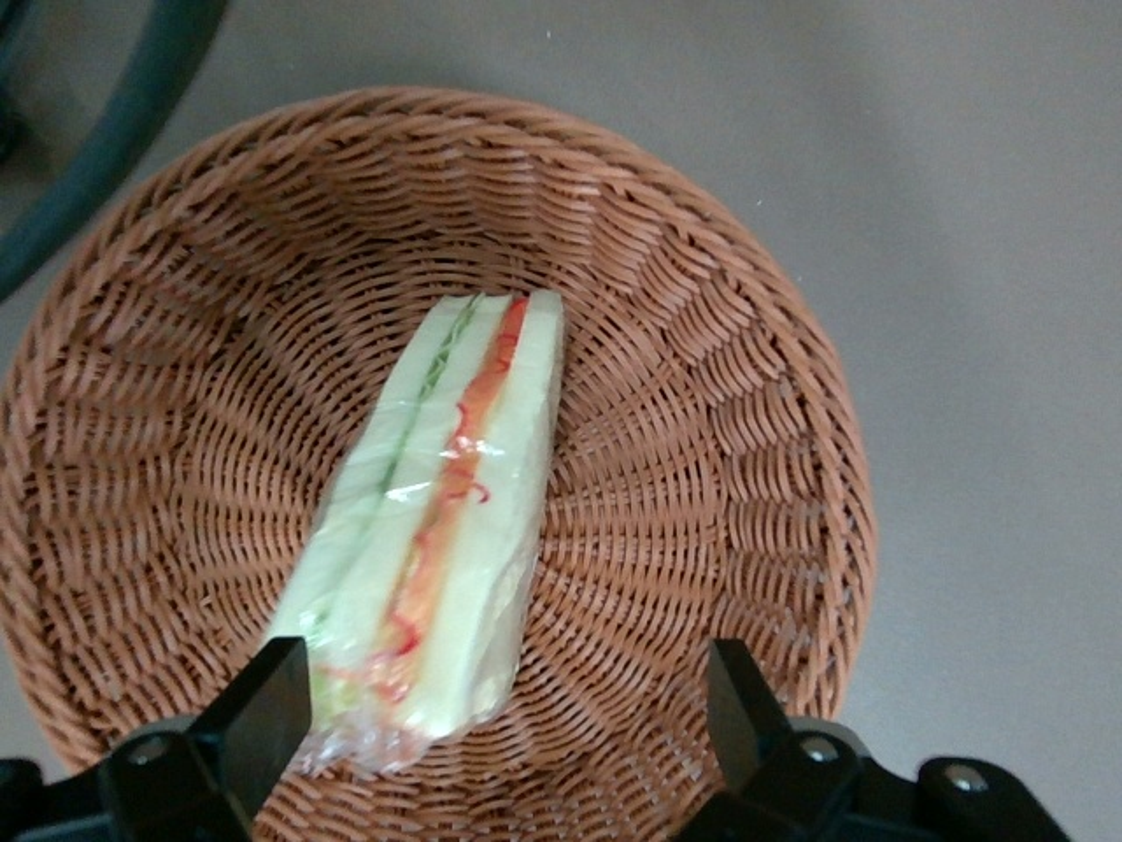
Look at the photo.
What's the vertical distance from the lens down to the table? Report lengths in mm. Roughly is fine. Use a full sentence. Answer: The lens's height over the table is 269 millimetres.
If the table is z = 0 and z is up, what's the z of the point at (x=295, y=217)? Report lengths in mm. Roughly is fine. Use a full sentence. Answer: Measured up from the table, the point at (x=295, y=217) is at 31 millimetres.
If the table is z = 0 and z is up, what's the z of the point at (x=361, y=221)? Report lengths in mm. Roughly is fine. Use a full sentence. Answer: Measured up from the table, the point at (x=361, y=221) is at 21 millimetres.
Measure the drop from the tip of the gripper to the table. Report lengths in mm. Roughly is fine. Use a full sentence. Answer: The tool tip's height over the table is 112 millimetres.
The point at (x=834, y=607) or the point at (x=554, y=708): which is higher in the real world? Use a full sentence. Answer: The one that's higher is the point at (x=834, y=607).
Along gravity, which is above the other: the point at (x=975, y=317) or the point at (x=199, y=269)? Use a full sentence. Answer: The one that's higher is the point at (x=199, y=269).
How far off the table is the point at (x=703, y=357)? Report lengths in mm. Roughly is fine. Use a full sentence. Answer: The point at (x=703, y=357) is 21 millimetres above the table.
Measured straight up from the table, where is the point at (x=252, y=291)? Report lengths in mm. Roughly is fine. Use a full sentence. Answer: Measured up from the table, the point at (x=252, y=291) is at 16 millimetres.
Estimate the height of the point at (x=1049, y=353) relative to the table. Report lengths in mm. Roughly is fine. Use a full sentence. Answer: The point at (x=1049, y=353) is 0 millimetres above the table.
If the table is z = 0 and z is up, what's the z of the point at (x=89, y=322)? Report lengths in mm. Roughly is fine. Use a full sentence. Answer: Relative to the table, the height of the point at (x=89, y=322) is 49 millimetres.
